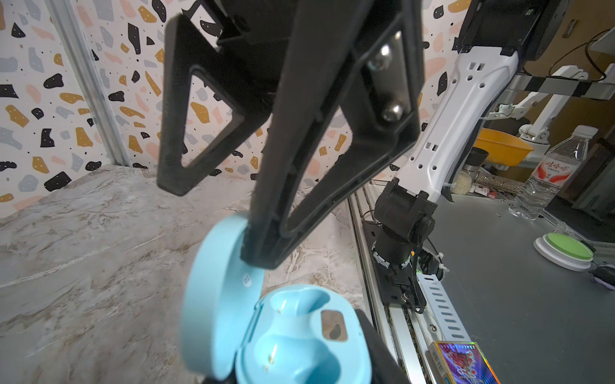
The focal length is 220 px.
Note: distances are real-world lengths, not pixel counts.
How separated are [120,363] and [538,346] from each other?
57.5 centimetres

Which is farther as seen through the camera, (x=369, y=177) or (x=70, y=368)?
(x=70, y=368)

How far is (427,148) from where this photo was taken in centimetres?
32.1

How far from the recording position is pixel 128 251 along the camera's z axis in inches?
15.34

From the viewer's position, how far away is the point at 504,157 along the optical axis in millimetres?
704

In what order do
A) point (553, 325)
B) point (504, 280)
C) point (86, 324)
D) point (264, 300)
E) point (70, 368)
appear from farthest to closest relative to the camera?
point (504, 280), point (553, 325), point (86, 324), point (70, 368), point (264, 300)

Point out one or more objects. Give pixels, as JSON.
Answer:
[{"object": "blue charging case", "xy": [299, 342]}]

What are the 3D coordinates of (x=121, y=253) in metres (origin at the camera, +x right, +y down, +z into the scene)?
(-0.327, 0.089, 0.385)

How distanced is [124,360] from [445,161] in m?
0.484

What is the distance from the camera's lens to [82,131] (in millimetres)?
574

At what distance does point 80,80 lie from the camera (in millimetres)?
545

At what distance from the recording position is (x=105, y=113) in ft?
1.976

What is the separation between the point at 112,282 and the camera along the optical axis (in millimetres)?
338

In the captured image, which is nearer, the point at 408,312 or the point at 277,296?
the point at 277,296

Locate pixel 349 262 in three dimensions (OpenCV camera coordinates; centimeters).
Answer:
(8.9, 11.4, 41.8)

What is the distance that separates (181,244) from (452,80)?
0.520m

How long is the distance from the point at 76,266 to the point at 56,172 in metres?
0.331

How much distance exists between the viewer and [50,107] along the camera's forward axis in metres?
0.500
